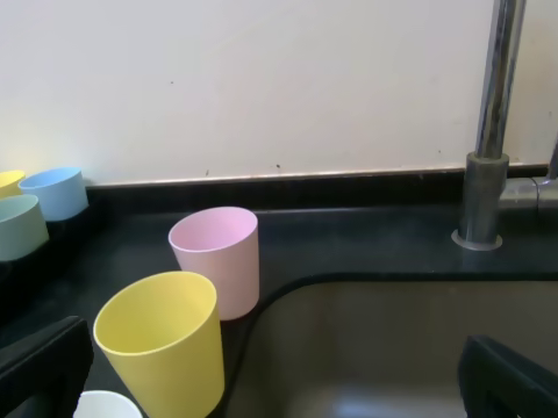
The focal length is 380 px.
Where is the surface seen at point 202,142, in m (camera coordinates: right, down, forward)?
(-0.103, -0.091, 0.517)

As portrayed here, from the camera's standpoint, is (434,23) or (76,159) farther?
(76,159)

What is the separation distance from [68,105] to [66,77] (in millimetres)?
38

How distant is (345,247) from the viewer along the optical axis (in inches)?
16.05

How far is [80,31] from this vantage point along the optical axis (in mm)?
474

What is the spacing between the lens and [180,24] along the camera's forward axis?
456mm

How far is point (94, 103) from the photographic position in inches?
20.24

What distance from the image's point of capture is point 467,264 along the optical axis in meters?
0.361

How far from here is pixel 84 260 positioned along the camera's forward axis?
45.6 centimetres

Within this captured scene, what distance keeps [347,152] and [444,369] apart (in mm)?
276

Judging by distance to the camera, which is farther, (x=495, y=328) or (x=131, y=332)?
(x=495, y=328)

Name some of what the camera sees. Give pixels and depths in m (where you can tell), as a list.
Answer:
- pink cup [215,260]: 0.298 m
- white cup [105,405]
- faucet [491,128]: 0.356 m
- yellow cup [163,340]

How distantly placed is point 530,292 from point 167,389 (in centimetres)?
30.4

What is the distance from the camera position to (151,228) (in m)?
0.505

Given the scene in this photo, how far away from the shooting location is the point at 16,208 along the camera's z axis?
43.6 cm

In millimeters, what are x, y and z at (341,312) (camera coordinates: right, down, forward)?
(55, 93, 338)

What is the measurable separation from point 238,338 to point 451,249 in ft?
0.751

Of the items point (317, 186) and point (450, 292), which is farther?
point (317, 186)
